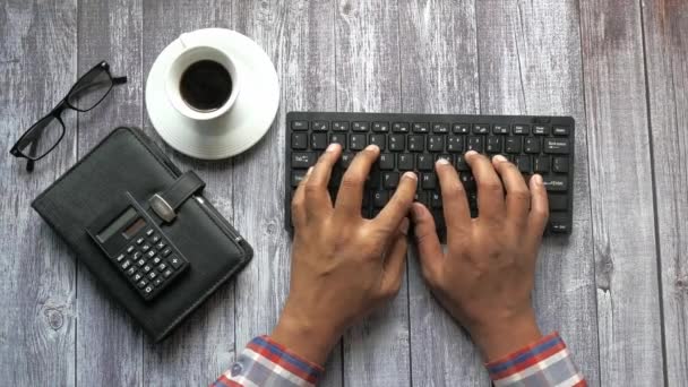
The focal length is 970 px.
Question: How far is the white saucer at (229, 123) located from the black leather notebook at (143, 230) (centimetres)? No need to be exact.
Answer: My estimate is 14 cm.

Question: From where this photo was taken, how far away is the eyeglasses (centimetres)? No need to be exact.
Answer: 101 cm from the camera.

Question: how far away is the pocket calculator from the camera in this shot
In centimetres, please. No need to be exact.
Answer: Roughly 97 cm from the viewpoint.

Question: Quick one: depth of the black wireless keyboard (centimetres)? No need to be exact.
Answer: About 99 cm.

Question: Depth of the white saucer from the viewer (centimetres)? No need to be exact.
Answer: The white saucer sits about 98 cm away.

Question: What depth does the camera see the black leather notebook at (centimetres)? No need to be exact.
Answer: 97 cm.

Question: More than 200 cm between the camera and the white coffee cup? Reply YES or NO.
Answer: NO.

